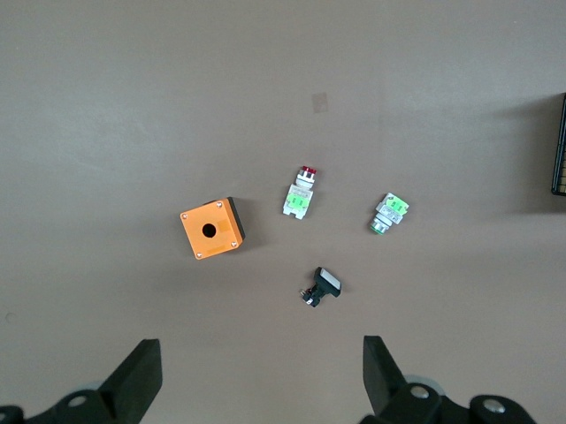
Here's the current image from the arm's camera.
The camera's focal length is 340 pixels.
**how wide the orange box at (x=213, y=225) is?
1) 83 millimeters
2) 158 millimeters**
1) 83 millimeters

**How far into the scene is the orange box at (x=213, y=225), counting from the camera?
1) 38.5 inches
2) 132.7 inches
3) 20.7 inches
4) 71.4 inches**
3) 20.7 inches

